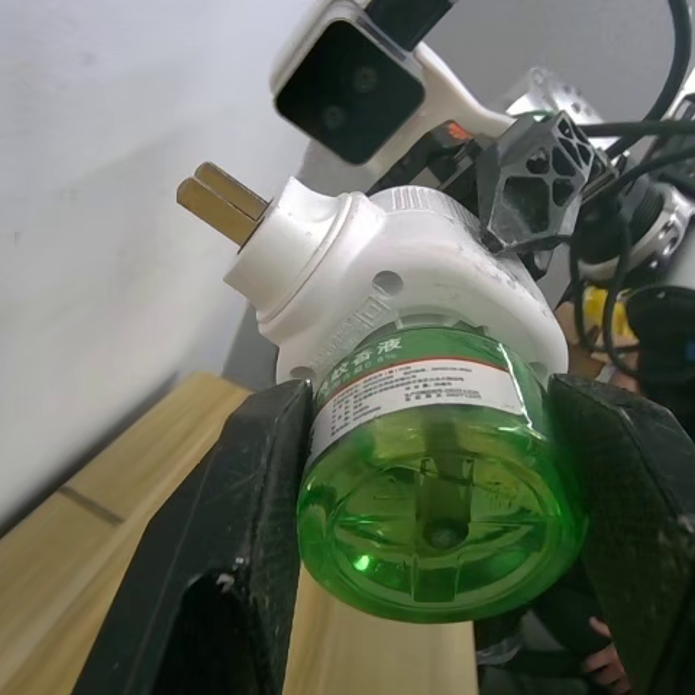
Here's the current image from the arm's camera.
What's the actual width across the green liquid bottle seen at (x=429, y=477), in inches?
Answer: 1.4 in or so.
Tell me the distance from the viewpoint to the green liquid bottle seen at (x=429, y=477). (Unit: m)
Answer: 0.079 m.
